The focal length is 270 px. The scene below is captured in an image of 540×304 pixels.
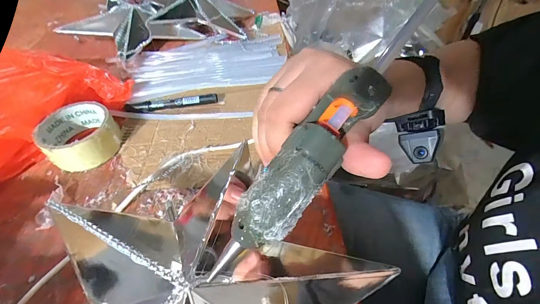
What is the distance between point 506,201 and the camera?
0.193 m

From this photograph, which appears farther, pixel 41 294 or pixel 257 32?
pixel 257 32

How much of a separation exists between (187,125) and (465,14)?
160.8cm

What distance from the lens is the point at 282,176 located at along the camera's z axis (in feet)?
0.430

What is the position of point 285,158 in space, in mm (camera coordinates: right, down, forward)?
(8, 3, 135)

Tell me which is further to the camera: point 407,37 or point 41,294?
point 407,37

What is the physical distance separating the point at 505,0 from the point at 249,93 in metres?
1.771

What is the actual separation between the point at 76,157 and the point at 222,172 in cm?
20.0

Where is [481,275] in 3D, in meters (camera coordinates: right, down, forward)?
(0.150, 0.087, 0.192)

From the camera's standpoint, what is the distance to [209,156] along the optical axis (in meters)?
0.338

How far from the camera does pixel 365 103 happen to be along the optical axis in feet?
0.443

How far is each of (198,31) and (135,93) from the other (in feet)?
0.617

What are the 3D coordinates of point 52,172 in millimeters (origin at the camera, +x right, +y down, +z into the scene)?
(-271, 25, 338)

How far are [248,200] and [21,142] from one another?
0.357 metres

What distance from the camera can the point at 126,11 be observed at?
20.25 inches

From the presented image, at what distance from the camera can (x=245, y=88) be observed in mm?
425

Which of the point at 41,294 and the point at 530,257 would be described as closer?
the point at 530,257

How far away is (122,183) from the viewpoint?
32.2 cm

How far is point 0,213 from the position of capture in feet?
0.987

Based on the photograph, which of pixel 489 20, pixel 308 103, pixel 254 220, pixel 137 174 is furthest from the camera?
pixel 489 20

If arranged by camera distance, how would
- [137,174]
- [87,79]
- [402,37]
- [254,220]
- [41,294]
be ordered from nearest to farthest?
1. [254,220]
2. [41,294]
3. [137,174]
4. [87,79]
5. [402,37]

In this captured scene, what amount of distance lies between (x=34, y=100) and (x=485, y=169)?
143.7 cm

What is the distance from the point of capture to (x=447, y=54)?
0.298 metres
